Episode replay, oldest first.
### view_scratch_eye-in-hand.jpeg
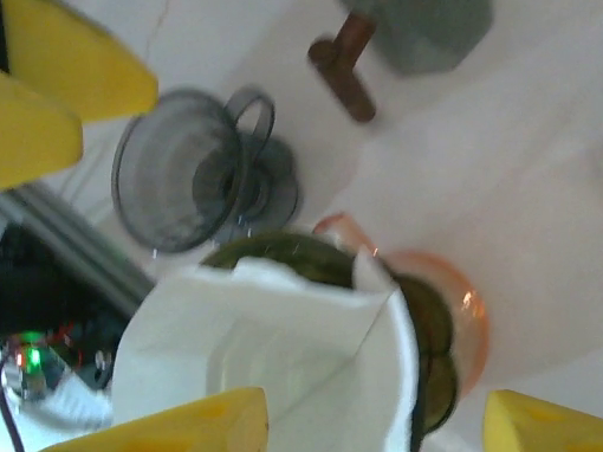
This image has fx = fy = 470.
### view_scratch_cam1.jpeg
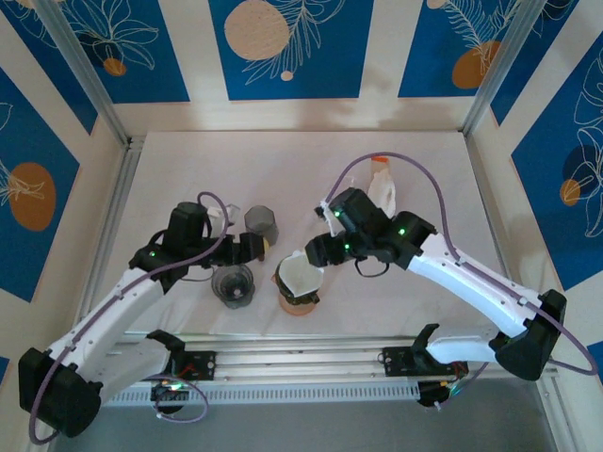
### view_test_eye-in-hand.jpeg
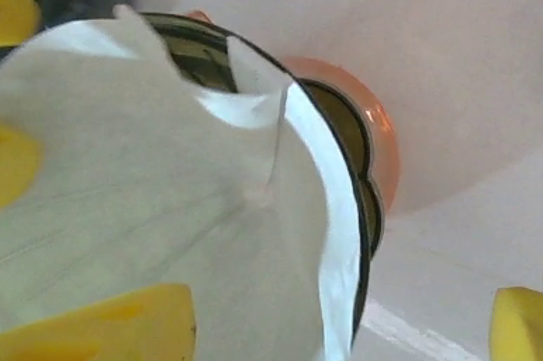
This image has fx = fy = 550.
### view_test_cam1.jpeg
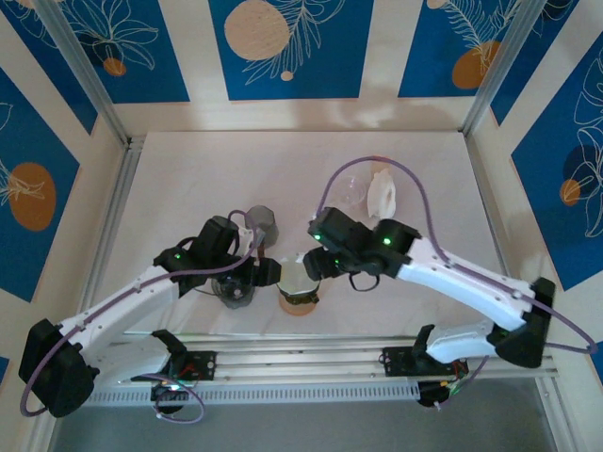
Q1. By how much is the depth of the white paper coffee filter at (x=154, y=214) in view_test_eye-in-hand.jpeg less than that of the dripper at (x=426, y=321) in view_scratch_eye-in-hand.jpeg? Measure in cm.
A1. 5 cm.

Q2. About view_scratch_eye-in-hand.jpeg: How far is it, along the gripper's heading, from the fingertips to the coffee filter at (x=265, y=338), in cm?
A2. Roughly 7 cm.

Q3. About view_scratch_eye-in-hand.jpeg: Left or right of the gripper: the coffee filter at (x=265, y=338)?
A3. Left.

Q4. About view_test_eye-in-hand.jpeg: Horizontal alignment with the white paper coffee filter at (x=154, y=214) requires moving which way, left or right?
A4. Left.

